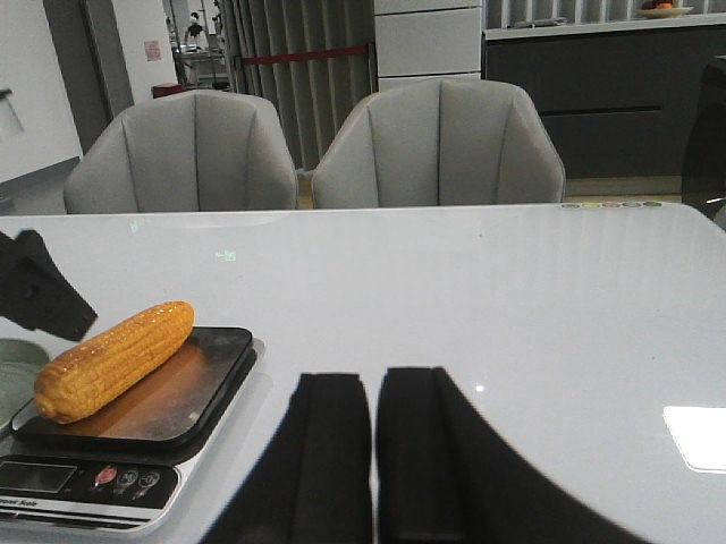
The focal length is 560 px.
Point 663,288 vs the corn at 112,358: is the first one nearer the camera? no
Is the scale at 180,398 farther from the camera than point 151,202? no
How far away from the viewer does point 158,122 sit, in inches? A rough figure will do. Roughly 49 in from the viewpoint.
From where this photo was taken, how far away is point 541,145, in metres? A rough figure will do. I'd estimate 1.03 m.
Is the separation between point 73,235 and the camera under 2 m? yes
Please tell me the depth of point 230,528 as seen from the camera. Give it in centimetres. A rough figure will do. It's 7 cm away.
